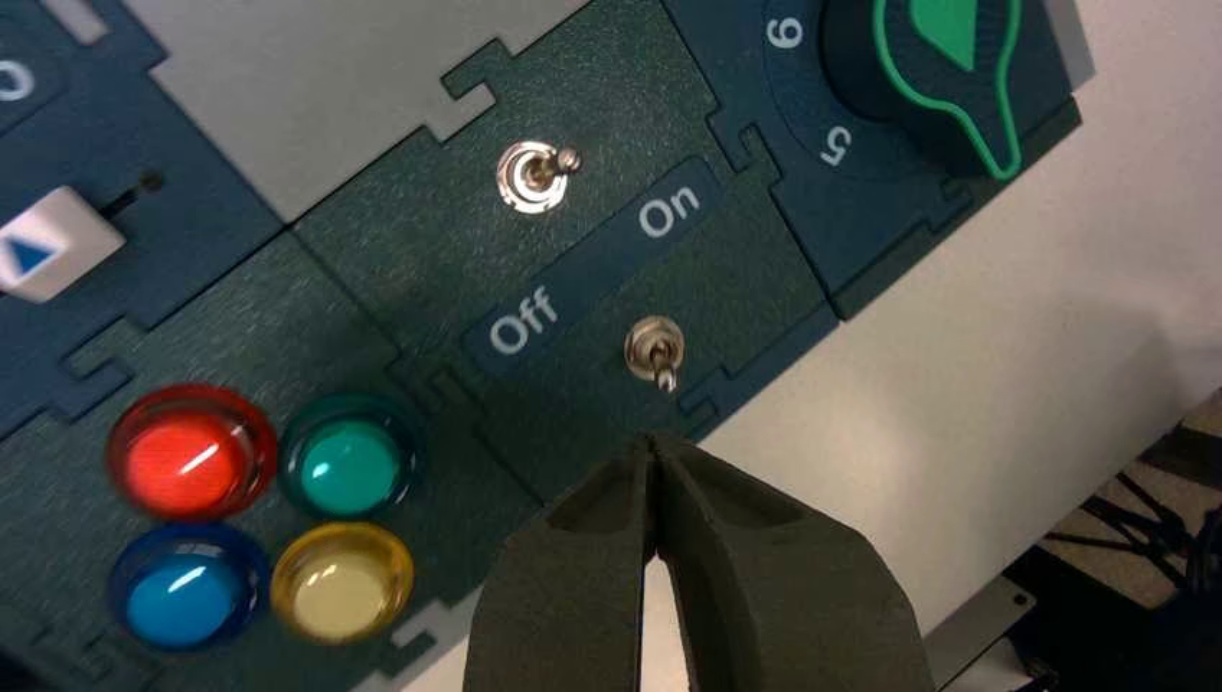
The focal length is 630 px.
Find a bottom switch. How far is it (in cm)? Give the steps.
Position in the image: (656, 351)
Endpoints: (647, 381), (660, 316)
Apparent span = √((660 − 647)² + (381 − 316)²) = 66 px
Real span ≈ 1.8 cm
Depth = focal length × real span / apparent span = 630 × 1.8 / 66 = 17.2 cm
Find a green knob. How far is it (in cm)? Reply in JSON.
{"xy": [937, 58], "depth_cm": 14.7}
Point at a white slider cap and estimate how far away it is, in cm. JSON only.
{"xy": [52, 242], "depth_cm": 11.1}
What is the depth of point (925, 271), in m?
0.293
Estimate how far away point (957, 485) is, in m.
0.334
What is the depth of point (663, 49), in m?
0.149
